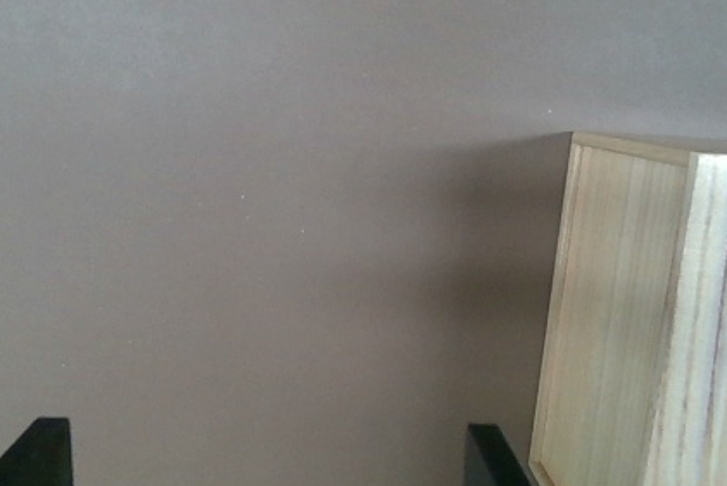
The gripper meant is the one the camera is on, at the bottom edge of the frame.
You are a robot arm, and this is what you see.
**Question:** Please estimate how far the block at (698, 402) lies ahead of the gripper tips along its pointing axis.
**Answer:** 0.280 m.

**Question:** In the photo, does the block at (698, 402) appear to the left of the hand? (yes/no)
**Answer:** No.

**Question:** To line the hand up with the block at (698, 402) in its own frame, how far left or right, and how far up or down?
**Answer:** Right by 0.273 m; down by 0.093 m.

